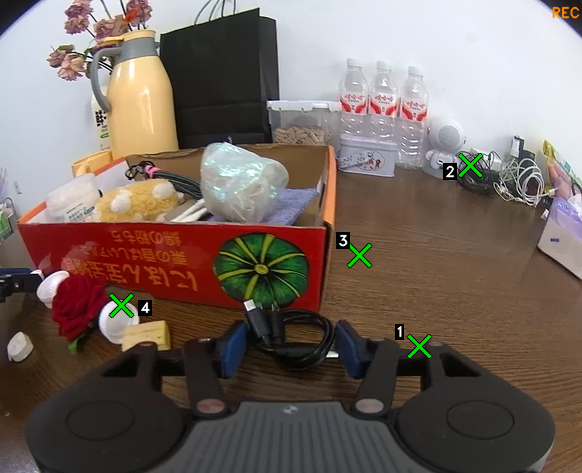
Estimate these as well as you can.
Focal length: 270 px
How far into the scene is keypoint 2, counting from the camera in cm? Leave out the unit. 45.4
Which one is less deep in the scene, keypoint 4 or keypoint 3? keypoint 4
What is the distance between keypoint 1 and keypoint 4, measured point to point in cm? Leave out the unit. 19.8
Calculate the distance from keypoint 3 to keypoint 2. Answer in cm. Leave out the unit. 42.8
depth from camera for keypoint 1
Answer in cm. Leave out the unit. 15.9
